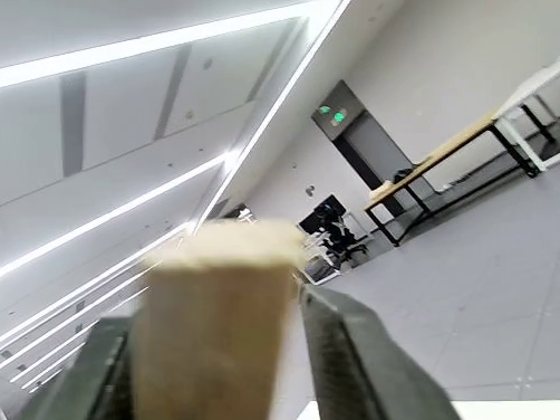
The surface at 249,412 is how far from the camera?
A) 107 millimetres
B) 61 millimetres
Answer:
B
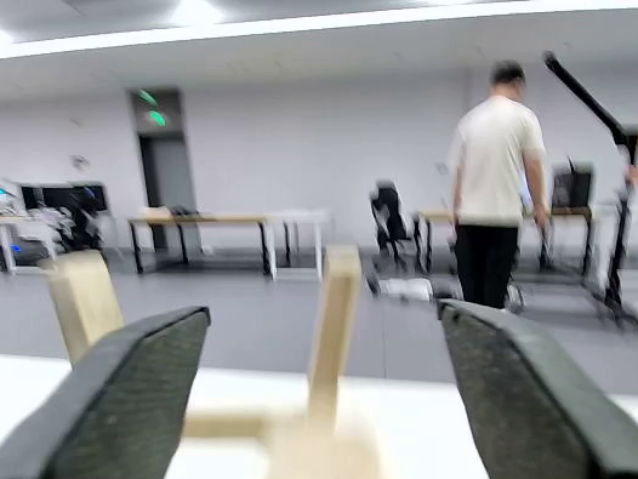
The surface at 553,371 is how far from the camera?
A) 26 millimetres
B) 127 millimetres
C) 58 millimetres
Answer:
C
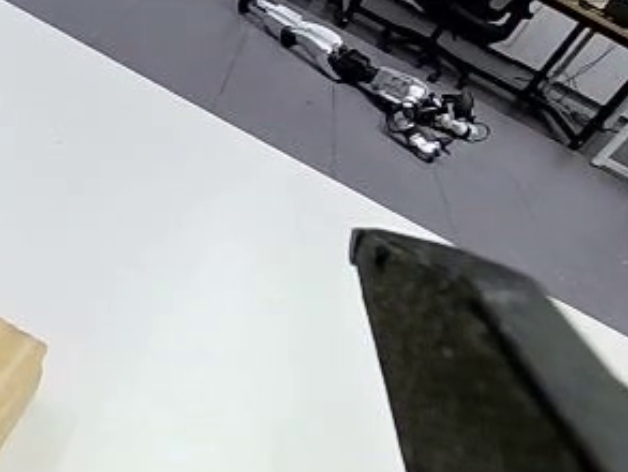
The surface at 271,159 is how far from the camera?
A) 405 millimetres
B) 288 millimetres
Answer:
A
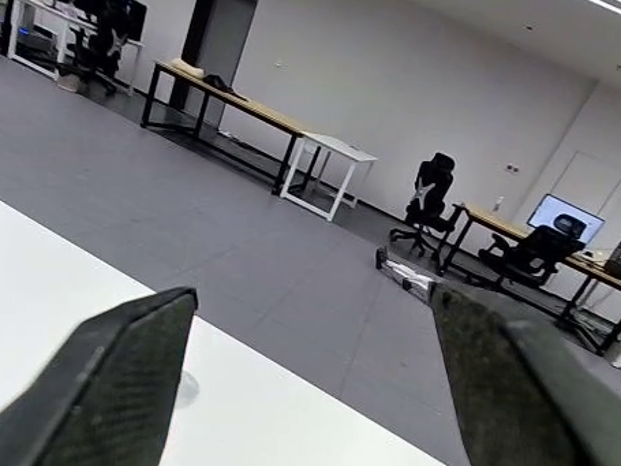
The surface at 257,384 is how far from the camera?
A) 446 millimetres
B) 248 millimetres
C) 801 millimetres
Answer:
A
